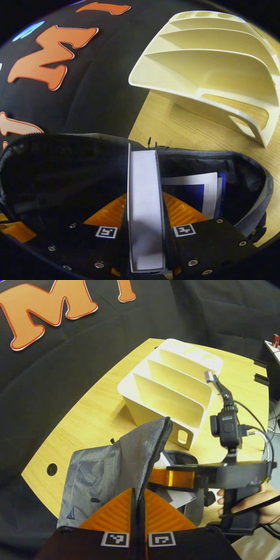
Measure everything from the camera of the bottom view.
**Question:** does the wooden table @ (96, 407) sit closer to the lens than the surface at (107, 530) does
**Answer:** No

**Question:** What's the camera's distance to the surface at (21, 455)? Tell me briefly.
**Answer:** 18.4 inches from the camera.

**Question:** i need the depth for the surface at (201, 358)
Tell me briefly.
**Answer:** 20.7 inches.

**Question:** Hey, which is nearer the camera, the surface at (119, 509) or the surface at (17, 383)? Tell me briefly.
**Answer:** I'd say the surface at (119, 509).

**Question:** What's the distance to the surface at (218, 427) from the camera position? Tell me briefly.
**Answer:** 8.4 inches from the camera.

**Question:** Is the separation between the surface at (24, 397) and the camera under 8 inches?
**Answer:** No

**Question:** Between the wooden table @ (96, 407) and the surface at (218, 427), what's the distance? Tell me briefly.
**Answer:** It comes to 20.5 inches.

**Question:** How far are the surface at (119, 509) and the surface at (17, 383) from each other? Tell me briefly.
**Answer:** Straight line: 19.1 inches.

